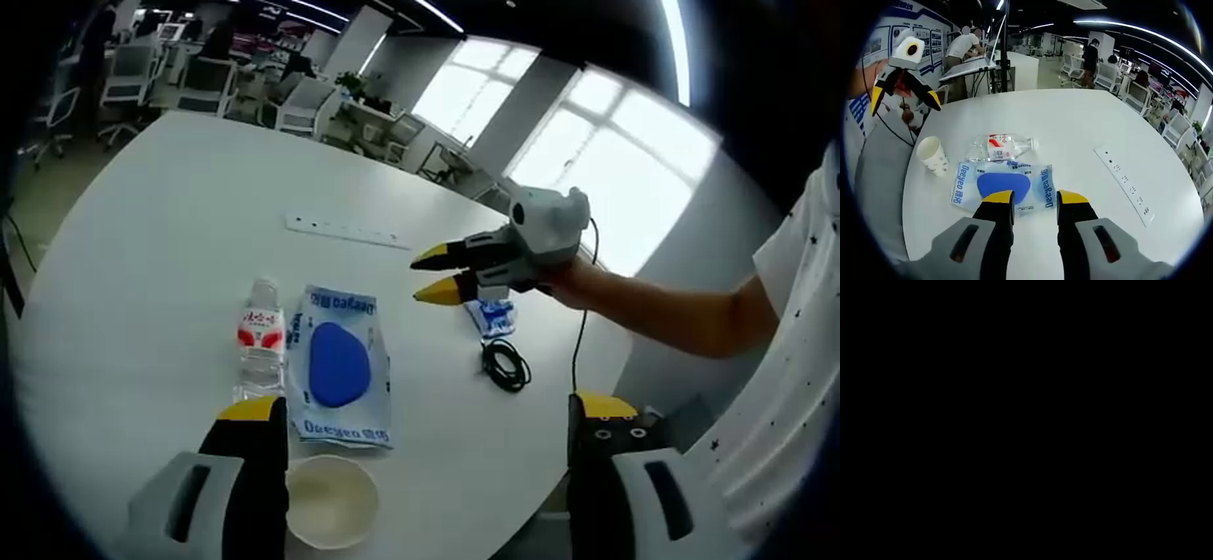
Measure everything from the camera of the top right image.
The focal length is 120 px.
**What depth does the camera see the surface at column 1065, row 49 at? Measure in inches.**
Approximately 163.9 in.

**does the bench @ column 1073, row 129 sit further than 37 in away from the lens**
No.

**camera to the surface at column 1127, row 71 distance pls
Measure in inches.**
Approximately 86.7 in.

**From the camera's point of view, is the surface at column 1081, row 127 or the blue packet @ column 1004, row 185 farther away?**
The surface at column 1081, row 127.

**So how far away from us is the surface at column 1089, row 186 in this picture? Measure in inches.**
Approximately 9.6 in.

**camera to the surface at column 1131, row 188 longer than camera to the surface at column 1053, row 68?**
No.

